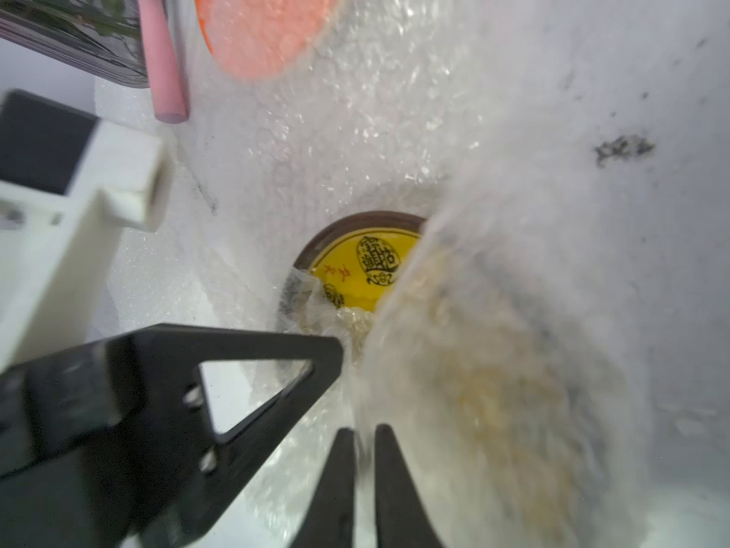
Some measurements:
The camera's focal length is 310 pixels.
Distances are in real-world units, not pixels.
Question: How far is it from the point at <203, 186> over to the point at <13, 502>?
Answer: 24.0 cm.

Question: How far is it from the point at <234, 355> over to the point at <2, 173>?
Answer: 9.2 cm.

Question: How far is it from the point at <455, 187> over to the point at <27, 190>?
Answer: 14.8 cm.

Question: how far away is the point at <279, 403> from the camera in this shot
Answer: 12.7 cm.

